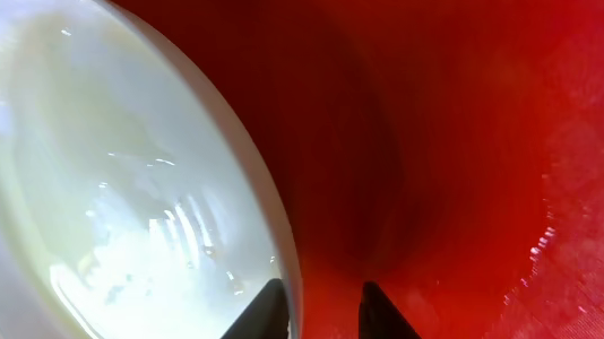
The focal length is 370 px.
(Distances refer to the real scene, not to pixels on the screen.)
The estimated distance from point (164, 114) to point (266, 318) is 7.3 cm.
The Euclidean distance from point (270, 80) to point (587, 298) measures 9.3 cm.
The depth of point (571, 48) is 6.7 cm.
Comparing point (164, 114) and point (587, 298), the more distant object is point (164, 114).
Measured in 3D, the distance from point (525, 232) to point (571, 163) is 1.9 cm.
The range from the camera to point (266, 318) is 7.2 cm.
In camera coordinates, point (571, 163) has a depth of 7.3 cm.
From the lens, point (525, 232) is about 8.1 cm away.
